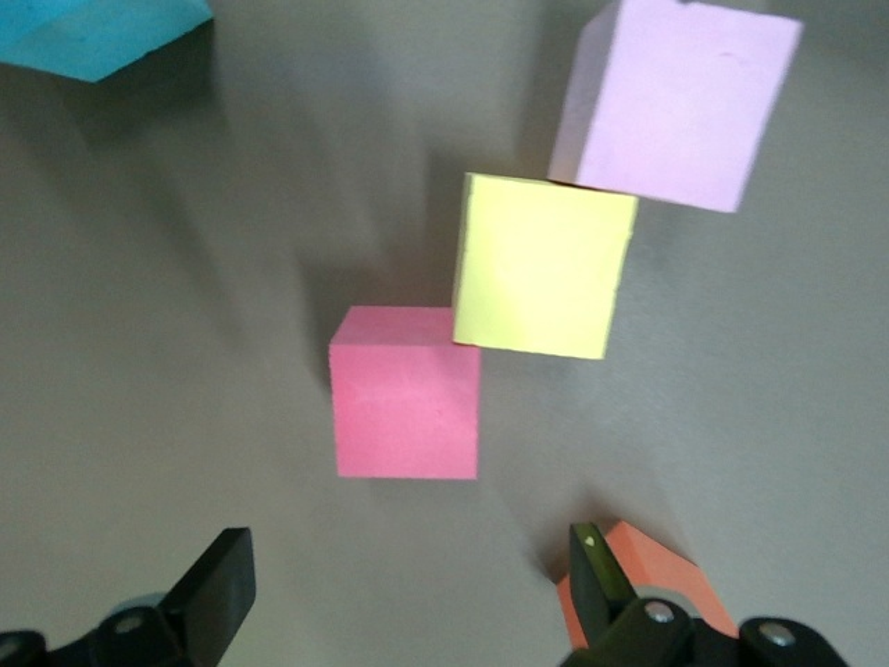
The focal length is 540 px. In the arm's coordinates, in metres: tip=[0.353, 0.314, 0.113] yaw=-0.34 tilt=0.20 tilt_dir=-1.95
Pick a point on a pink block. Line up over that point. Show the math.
Pink block: at (406, 385)
Where the gripper would land: (421, 437)
Offset right in the image ~ -0.006 m
Offset up in the image ~ 0.022 m
Image right, in the arm's axes = (cos(yaw), sin(yaw)) = (cos(-0.34), sin(-0.34)) = (0.943, -0.333)
Image up, in the arm's axes = (-sin(yaw), cos(yaw)) = (0.333, 0.943)
Move = offset right * image right + offset up * image up = -0.006 * (0.943, -0.333) + 0.022 * (0.333, 0.943) = (0.002, 0.023) m
New position = tip + move = (0.353, 0.314) + (0.002, 0.023) = (0.355, 0.337) m
Distance to move = sqrt(0.002**2 + 0.023**2) = 0.023 m
Lined up before the move (within 0.02 m)? 0.023 >= 0.02, so no
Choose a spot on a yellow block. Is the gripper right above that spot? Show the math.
Yellow block: at (542, 243)
Where the gripper would land: (421, 437)
Offset right in the image ~ 0.046 m
Offset up in the image ~ 0.078 m
Image right, in the arm's axes = (cos(yaw), sin(yaw)) = (cos(-0.34), sin(-0.34)) = (0.943, -0.333)
Image up, in the arm's axes = (-sin(yaw), cos(yaw)) = (0.333, 0.943)
Move = offset right * image right + offset up * image up = 0.046 * (0.943, -0.333) + 0.078 * (0.333, 0.943) = (0.069, 0.058) m
New position = tip + move = (0.353, 0.314) + (0.069, 0.058) = (0.422, 0.372) m
Distance to move = sqrt(0.069**2 + 0.058**2) = 0.090 m
Lined up (within 0.02 m)? 0.090 >= 0.02, so no
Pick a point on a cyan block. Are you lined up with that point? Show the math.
Cyan block: at (81, 40)
Where the gripper would land: (421, 437)
Offset right in the image ~ -0.116 m
Offset up in the image ~ 0.148 m
Image right, in the arm's axes = (cos(yaw), sin(yaw)) = (cos(-0.34), sin(-0.34)) = (0.943, -0.333)
Image up, in the arm's axes = (-sin(yaw), cos(yaw)) = (0.333, 0.943)
Move = offset right * image right + offset up * image up = -0.116 * (0.943, -0.333) + 0.148 * (0.333, 0.943) = (-0.060, 0.178) m
New position = tip + move = (0.353, 0.314) + (-0.060, 0.178) = (0.293, 0.492) m
Distance to move = sqrt((-0.060)**2 + 0.178**2) = 0.188 m
Lined up (within 0.02 m)? 0.188 >= 0.02, so no
